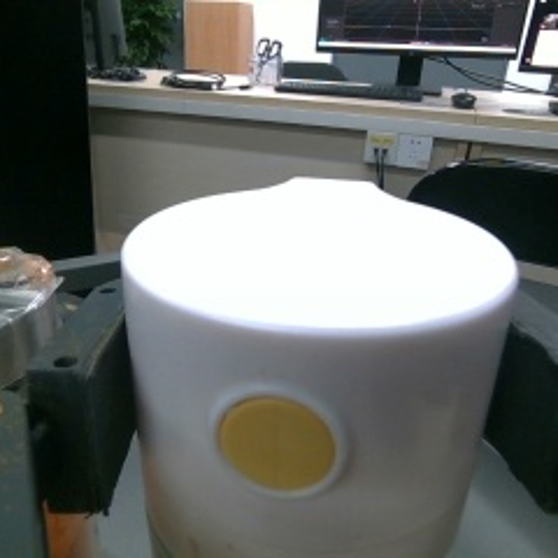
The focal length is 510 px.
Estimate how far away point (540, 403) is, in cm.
7.4
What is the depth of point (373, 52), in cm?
163.3
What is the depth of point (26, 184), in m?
1.445
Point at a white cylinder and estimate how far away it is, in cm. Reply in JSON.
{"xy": [319, 294], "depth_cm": 6.4}
